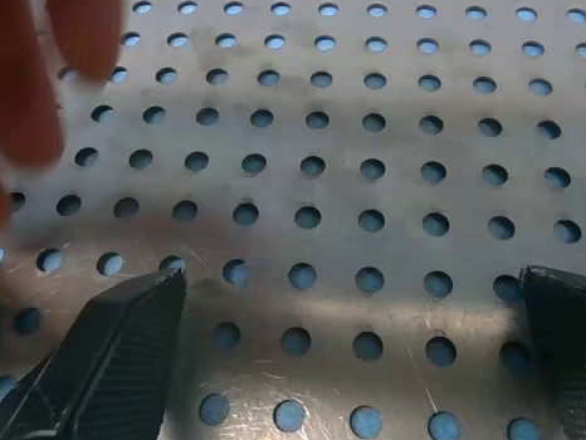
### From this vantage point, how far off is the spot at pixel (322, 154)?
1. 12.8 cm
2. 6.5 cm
1

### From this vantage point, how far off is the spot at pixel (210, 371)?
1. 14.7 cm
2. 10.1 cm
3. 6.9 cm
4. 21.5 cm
2

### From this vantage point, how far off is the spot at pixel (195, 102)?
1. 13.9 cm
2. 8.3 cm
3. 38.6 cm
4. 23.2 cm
1

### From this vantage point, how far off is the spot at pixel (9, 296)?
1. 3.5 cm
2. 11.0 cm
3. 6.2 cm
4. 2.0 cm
2

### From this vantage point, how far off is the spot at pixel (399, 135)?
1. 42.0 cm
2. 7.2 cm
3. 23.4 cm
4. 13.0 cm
4

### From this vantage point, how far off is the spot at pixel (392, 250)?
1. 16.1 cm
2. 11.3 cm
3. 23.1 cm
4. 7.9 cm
2

